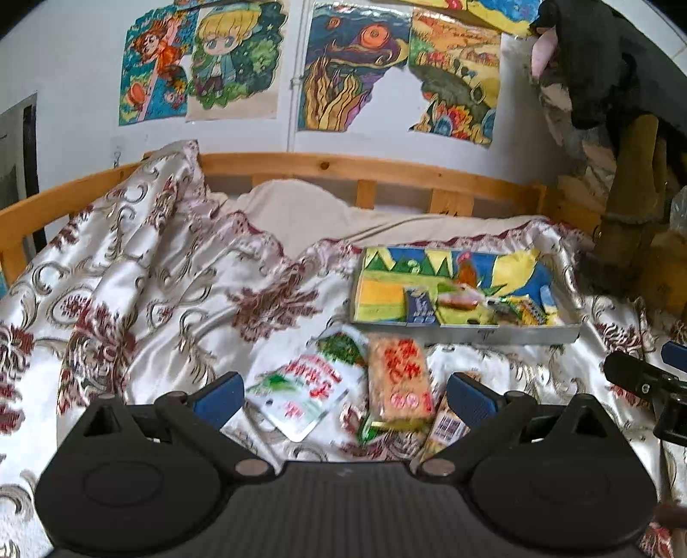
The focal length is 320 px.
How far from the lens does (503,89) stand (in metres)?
0.65

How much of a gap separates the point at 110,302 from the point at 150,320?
83 millimetres

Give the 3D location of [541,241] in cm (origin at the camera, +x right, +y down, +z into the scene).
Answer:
(41.5, -12.2, 57.9)

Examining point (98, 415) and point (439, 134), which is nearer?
point (98, 415)

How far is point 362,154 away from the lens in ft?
2.48

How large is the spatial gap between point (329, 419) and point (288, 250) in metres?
0.41

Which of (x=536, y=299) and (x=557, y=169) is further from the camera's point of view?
(x=557, y=169)

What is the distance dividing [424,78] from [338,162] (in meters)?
0.33

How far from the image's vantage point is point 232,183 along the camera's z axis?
0.72m

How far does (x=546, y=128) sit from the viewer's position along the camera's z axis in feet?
2.27

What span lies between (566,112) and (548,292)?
1.478ft

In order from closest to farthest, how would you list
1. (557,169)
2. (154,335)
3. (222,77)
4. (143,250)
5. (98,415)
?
(98,415) → (154,335) → (143,250) → (222,77) → (557,169)

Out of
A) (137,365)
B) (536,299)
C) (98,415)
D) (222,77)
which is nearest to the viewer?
(98,415)

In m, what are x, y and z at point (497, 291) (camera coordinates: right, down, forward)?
(0.272, -0.013, 0.530)

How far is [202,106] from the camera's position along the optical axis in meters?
0.67

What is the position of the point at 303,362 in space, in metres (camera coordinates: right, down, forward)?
(-0.046, 0.069, 0.338)

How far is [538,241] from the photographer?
23.18 inches

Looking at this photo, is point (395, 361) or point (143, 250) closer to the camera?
point (395, 361)

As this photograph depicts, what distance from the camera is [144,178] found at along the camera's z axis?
483 mm

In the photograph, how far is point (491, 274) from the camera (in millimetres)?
579

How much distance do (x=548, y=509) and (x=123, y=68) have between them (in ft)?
3.71

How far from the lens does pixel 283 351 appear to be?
1.277 feet

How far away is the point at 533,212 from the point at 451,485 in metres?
0.92
